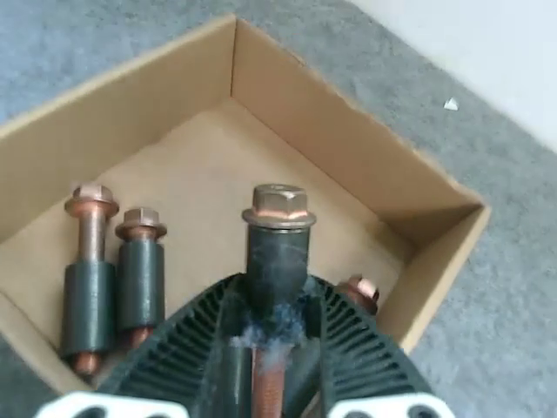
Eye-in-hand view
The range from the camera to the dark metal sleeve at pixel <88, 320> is 13.8 centimeters.
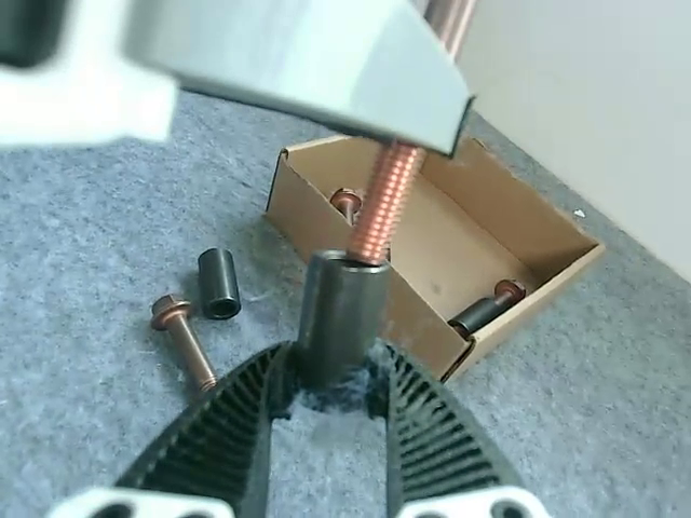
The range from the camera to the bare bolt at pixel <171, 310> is 22.0 centimeters.
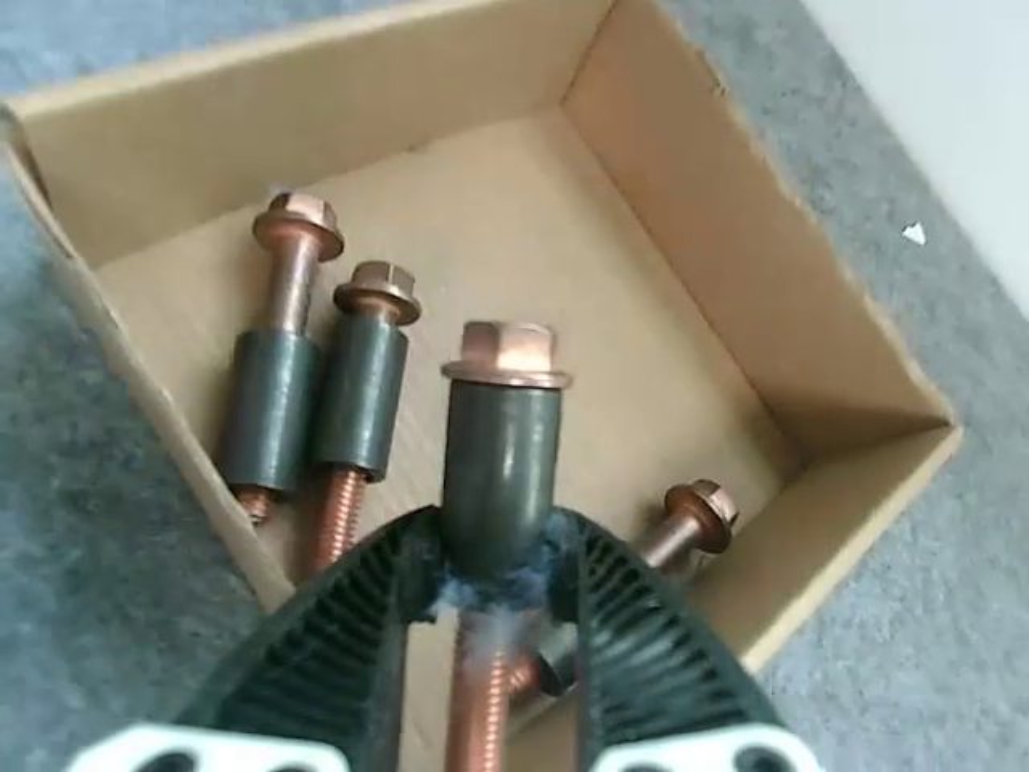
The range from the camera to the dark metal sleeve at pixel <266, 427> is 14.5 centimeters.
